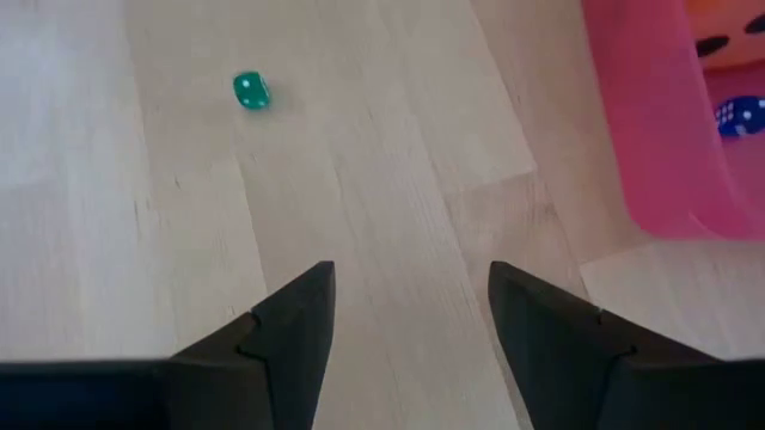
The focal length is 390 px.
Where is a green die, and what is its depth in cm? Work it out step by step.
Pixel: (250, 91)
Edge pixels: (245, 72), (258, 110)
Size in the image = √((258 − 245)² + (110 − 72)²) = 40 px
Physical size ≈ 1.9 cm
Depth = focal length × physical size ÷ size in the image = 390 × 1.9 ÷ 40 = 18.5 cm
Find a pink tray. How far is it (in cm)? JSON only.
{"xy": [652, 142], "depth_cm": 15.6}
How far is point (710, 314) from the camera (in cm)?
16.4
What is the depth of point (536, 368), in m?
0.082
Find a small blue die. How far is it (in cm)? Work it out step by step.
Pixel: (740, 116)
Edge pixels: (739, 96), (739, 136)
Size in the image = 136 − 96 = 40 px
Physical size ≈ 1.8 cm
Depth = focal length × physical size ÷ size in the image = 390 × 1.8 ÷ 40 = 17.6 cm
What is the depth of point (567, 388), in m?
0.071
